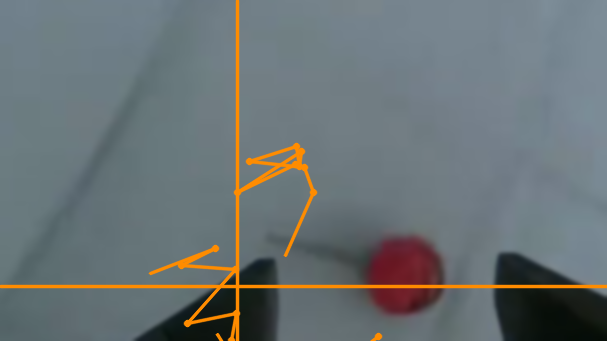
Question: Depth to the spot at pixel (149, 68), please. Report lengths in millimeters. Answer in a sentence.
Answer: The depth is 152mm.

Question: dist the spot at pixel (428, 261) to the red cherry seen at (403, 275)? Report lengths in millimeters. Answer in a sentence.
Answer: The distance is about 9mm.

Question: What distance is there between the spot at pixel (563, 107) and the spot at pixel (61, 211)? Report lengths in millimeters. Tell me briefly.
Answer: About 163mm.

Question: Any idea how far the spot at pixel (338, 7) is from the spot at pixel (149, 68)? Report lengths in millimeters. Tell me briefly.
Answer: Somewhere around 61mm.

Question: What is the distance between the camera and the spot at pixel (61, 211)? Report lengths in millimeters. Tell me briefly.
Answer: 142mm or so.

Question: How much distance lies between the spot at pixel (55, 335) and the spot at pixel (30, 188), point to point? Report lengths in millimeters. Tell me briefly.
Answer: Roughly 38mm in a straight line.

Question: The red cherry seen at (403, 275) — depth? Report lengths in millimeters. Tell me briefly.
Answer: About 153mm.

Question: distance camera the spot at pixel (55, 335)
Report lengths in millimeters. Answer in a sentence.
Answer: It's about 138mm away.

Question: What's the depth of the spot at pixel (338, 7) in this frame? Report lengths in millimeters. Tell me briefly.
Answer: 168mm from the camera.

